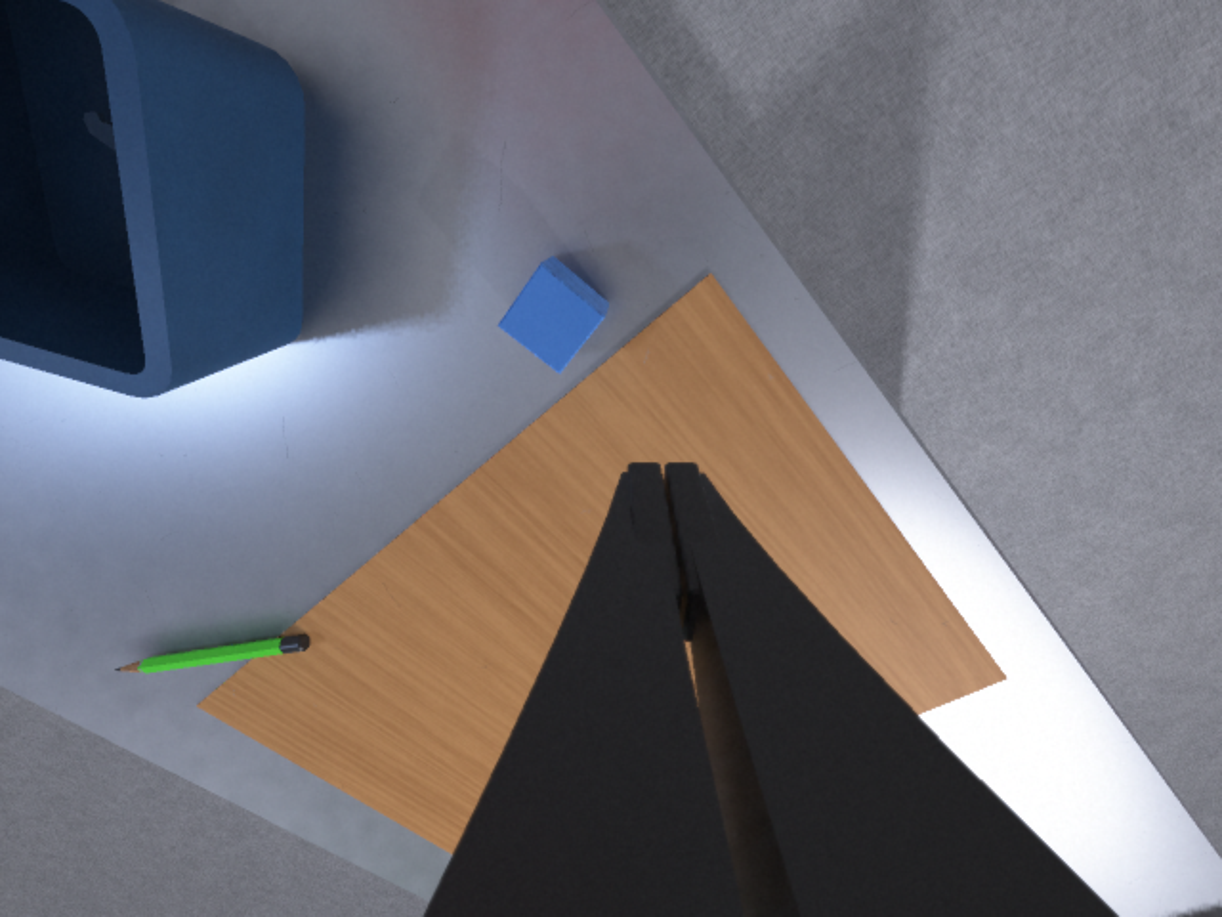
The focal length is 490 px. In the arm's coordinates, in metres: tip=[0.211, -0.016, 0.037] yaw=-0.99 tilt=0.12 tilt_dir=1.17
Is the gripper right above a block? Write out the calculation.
Block: at (554, 314)
Going straight down, the gripper lands at: (649, 326)
Offset right in the image ≈ -0.034 m
Offset up in the image ≈ 0.009 m
Image right, in the arm's axes = (cos(yaw), sin(yaw)) = (cos(-0.99), sin(-0.99)) = (0.549, -0.836)
Image up, in the arm's axes = (-sin(yaw), cos(yaw)) = (0.836, 0.549)
Move = offset right × image right + offset up × image up = -0.034 × (0.549, -0.836) + 0.009 × (0.836, 0.549) = (-0.011, 0.033) m
Target = tip + move = (0.211, -0.016) + (-0.011, 0.033) = (0.200, 0.017) m
Distance to move = √((-0.011)² + 0.033²) = 0.035 m
Lined up (within 0.02 m)? 0.035 ≥ 0.02, so no
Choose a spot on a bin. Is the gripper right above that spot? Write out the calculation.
Bin: at (180, 184)
Going straight down, the gripper lands at: (649, 326)
Offset right in the image ≈ -0.131 m
Offset up in the image ≈ 0.046 m
Image right, in the arm's axes = (cos(yaw), sin(yaw)) = (cos(-0.99), sin(-0.99)) = (0.549, -0.836)
Image up, in the arm's axes = (-sin(yaw), cos(yaw)) = (0.836, 0.549)
Move = offset right × image right + offset up × image up = -0.131 × (0.549, -0.836) + 0.046 × (0.836, 0.549) = (-0.033, 0.135) m
Target = tip + move = (0.211, -0.016) + (-0.033, 0.135) = (0.178, 0.119) m
Distance to move = √((-0.033)² + 0.135²) = 0.139 m
Lined up (within 0.02 m)? 0.139 ≥ 0.02, so no
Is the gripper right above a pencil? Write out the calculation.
Pencil: at (220, 654)
Going straight down, the gripper lands at: (649, 326)
Offset right in the image ≈ -0.243 m
Offset up in the image ≈ -0.196 m
Image right, in the arm's axes = (cos(yaw), sin(yaw)) = (cos(-0.99), sin(-0.99)) = (0.549, -0.836)
Image up, in the arm's axes = (-sin(yaw), cos(yaw)) = (0.836, 0.549)
Move = offset right × image right + offset up × image up = -0.243 × (0.549, -0.836) + (-0.196) × (0.836, 0.549) = (-0.297, 0.096) m
Target = tip + move = (0.211, -0.016) + (-0.297, 0.096) = (-0.086, 0.080) m
Distance to move = √((-0.297)² + 0.096²) = 0.312 m
Lined up (within 0.02 m)? 0.312 ≥ 0.02, so no
